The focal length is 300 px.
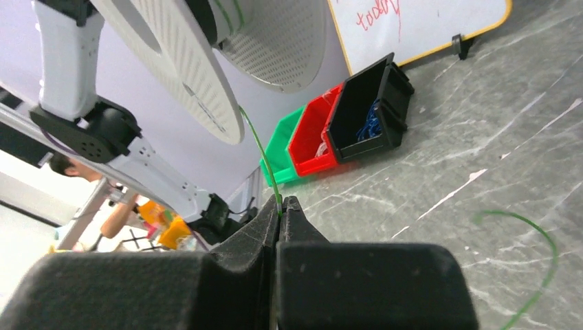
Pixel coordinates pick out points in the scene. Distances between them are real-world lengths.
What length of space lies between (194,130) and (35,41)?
1.492ft

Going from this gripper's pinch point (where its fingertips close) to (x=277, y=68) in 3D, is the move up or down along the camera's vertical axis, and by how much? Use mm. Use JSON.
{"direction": "up", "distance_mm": 90}

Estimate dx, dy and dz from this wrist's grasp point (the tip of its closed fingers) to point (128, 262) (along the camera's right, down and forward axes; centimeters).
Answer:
(-1.3, -0.8, -11.6)

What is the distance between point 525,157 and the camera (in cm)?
32.0

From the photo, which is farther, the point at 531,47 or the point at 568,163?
the point at 531,47

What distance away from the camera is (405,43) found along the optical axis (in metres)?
0.566

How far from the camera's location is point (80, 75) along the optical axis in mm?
419

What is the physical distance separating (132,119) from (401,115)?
0.476 metres

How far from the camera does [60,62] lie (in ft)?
1.316

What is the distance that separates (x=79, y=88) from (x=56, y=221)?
345.0cm

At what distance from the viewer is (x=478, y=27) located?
17.93 inches

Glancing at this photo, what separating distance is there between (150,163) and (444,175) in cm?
49.2

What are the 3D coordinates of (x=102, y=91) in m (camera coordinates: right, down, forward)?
(-0.525, -0.195, 0.796)

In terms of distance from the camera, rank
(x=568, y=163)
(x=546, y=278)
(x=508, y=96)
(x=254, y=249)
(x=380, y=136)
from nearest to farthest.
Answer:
(x=254, y=249)
(x=546, y=278)
(x=568, y=163)
(x=508, y=96)
(x=380, y=136)

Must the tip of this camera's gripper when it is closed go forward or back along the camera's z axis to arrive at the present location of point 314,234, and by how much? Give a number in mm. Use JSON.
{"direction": "back", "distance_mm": 57}

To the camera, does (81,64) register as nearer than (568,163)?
No

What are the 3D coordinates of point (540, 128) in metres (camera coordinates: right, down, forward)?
(0.269, -0.038, 0.326)

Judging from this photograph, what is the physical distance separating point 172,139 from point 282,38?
77.6cm

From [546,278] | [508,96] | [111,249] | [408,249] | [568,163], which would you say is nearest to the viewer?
[408,249]

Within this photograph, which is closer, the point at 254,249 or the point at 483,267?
the point at 254,249

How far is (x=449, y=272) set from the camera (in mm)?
32

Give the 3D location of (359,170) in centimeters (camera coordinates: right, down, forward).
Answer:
(11.3, 1.3, 53.8)

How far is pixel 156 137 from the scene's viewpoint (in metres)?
0.878

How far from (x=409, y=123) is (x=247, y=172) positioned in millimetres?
585

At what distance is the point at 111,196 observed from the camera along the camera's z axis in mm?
1081

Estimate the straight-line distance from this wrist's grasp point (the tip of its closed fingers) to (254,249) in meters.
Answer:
0.069

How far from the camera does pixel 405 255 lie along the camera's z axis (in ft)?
0.109
